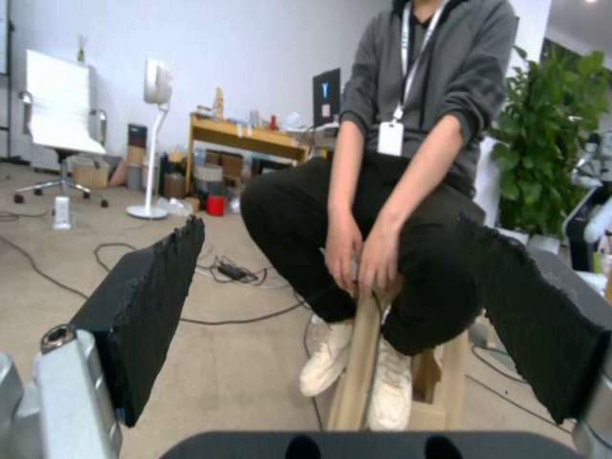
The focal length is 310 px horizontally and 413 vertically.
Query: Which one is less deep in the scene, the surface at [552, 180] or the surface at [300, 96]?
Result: Looks like the surface at [552, 180].
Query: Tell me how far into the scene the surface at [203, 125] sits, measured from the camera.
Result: The depth is 345 cm.
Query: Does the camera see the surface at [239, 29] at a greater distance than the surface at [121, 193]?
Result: yes
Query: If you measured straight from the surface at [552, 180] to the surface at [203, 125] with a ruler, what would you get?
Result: The distance is about 354 cm.
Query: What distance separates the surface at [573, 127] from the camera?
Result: 301 cm.
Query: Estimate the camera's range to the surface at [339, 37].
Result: The surface at [339, 37] sits about 455 cm away.
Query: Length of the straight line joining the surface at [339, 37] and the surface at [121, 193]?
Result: Estimated: 331 cm.
